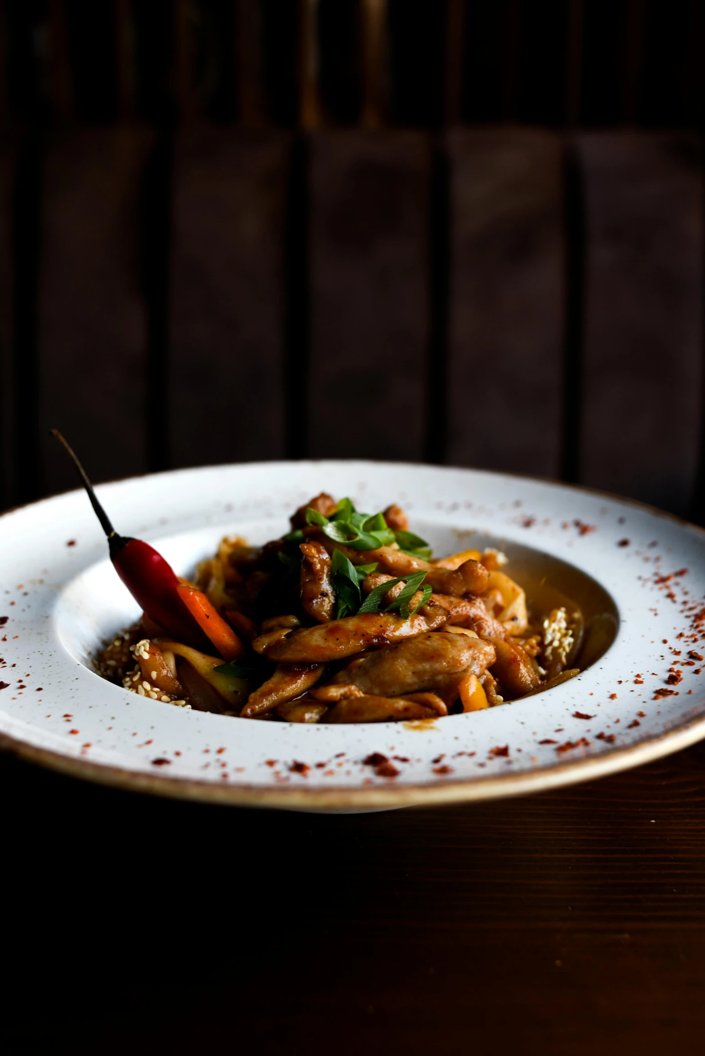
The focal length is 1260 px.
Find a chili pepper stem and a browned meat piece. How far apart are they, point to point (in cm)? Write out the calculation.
Chili pepper stem: pixel (93, 497), depth ≈ 44.5 cm
Browned meat piece: pixel (350, 637), depth ≈ 41.4 cm
Offset in the image plane ≈ 10.2 cm
Depth offset = 44.5 − 41.4 = 3.1 cm
Distance = √(offset in the image plane² + depth offset²) = √(10.2² + 3.1²) = 10.7 cm
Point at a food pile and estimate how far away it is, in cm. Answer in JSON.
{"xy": [338, 627], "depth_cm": 41.6}
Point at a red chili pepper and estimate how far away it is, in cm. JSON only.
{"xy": [153, 579], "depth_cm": 44.9}
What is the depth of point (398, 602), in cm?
42.3
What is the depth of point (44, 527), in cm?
50.0
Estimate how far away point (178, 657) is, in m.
0.456
